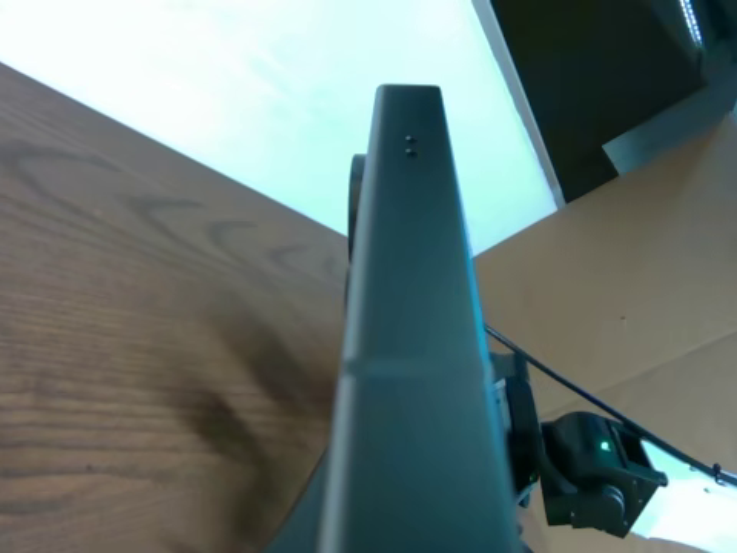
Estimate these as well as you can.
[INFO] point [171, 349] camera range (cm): 43
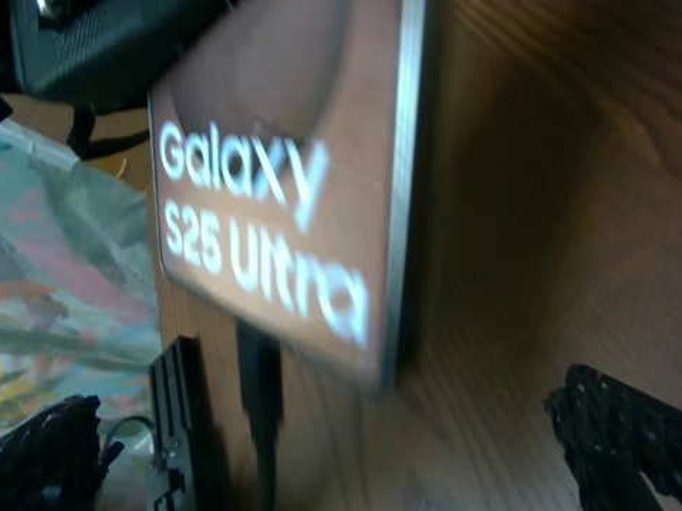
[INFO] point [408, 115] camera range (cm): 7
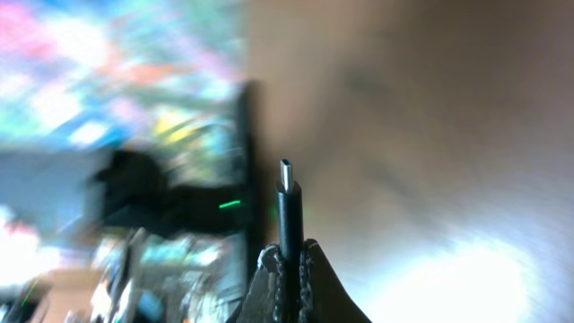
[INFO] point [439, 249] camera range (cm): 16
